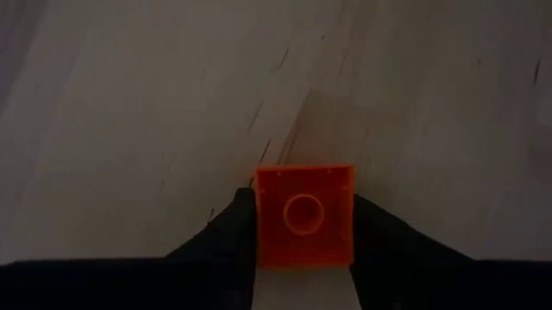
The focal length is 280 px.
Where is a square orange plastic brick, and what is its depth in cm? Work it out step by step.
Pixel: (304, 194)
Endpoints: (304, 166), (305, 266)
Size in the image = √((305 - 304)² + (266 - 166)²) = 100 px
Real size ≈ 3.2 cm
Distance = focal length × real size / size in the image = 280 × 3.2 / 100 = 9.0 cm
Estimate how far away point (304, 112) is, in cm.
11.2
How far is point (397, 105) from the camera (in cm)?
11.3
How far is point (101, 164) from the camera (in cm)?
11.0
